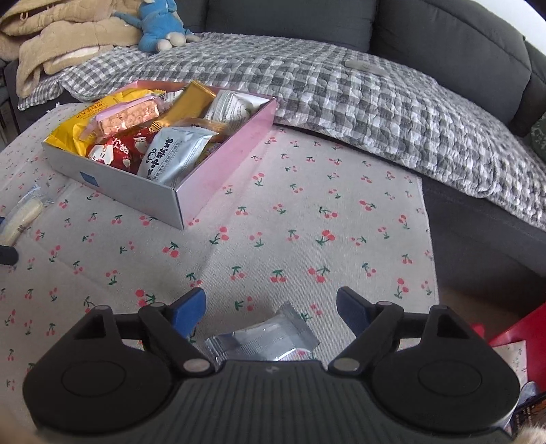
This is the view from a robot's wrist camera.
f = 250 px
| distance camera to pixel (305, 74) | 31 cm |
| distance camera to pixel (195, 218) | 21 cm |
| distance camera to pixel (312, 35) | 59 cm |
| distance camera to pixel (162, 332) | 7 cm |
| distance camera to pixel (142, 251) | 18 cm |
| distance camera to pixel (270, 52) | 41 cm |
